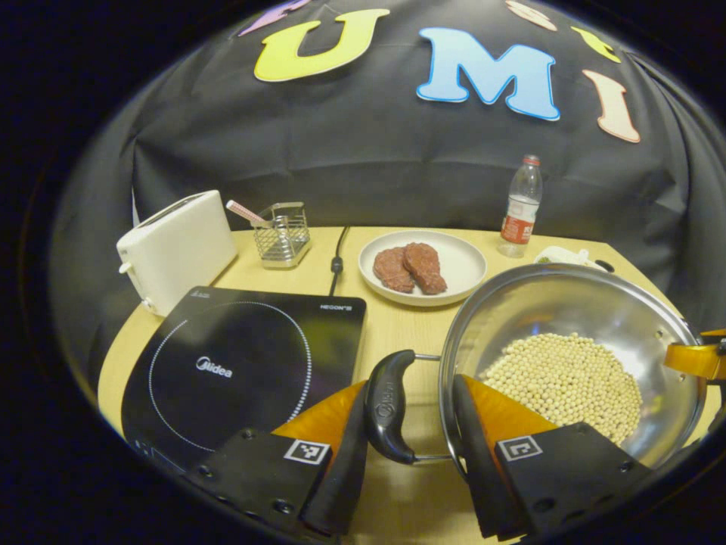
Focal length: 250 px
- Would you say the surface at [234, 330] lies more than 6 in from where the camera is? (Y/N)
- Y.
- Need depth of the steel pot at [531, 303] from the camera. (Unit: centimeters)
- Around 19.5 cm.
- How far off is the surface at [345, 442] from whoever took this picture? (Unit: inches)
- Around 2.9 in.
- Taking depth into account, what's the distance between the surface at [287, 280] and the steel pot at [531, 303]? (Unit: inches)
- Around 14.8 in.
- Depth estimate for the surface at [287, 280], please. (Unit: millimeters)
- Around 421 mm.
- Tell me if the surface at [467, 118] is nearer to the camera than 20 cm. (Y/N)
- N.
